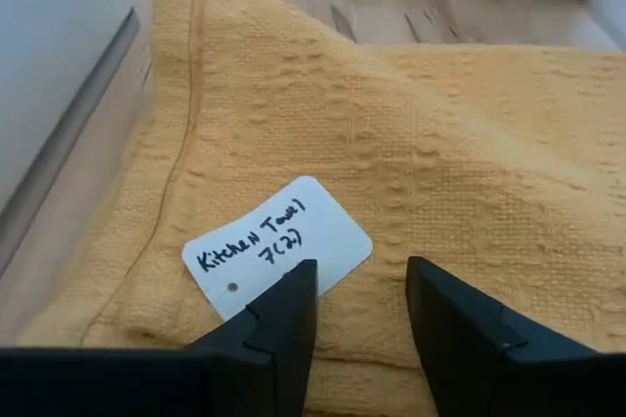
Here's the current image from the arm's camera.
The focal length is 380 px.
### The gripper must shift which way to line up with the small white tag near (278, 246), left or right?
Left

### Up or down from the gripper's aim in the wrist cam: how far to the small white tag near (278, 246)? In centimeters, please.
Up by 0.5 cm

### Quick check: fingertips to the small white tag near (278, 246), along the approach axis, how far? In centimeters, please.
Around 0.9 cm

